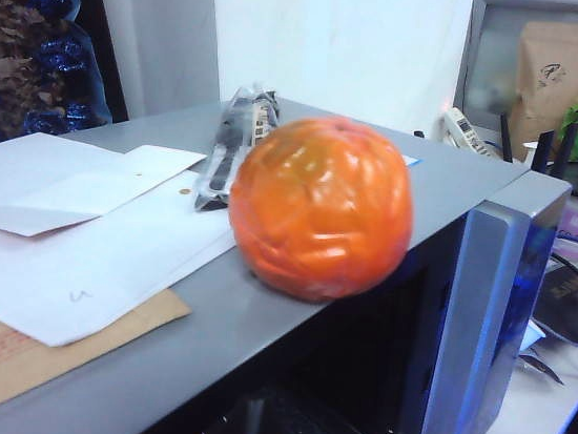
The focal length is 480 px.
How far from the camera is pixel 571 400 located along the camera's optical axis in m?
0.494

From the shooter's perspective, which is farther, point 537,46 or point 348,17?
point 537,46

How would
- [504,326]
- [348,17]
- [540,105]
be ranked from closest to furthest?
[504,326], [348,17], [540,105]

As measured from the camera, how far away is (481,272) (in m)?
0.318

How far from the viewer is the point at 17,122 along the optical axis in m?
0.486

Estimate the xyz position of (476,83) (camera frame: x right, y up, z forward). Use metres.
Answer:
(0.447, 0.318, 1.125)

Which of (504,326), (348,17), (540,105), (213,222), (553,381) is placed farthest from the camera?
(540,105)

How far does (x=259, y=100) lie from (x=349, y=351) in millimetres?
230

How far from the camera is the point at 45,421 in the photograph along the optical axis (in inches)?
6.06

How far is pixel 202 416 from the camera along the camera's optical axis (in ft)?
0.570

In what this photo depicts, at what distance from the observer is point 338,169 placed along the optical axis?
17.1 centimetres

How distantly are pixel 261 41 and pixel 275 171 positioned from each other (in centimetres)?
46.7

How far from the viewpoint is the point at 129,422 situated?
0.511 ft

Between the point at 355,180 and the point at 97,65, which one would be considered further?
the point at 97,65

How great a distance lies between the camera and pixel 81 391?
165 millimetres

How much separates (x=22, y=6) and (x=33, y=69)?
63mm

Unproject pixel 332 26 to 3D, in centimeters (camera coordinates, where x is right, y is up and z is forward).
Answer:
(6.2, 26.8, 67.1)

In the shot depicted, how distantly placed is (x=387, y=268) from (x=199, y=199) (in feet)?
0.436

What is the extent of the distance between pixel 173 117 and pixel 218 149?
0.365 feet

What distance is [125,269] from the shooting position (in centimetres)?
22.4

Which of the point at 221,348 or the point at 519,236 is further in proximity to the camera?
the point at 519,236

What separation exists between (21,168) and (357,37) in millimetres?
537

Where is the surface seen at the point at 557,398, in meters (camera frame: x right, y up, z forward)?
(0.281, -0.191, 0.495)
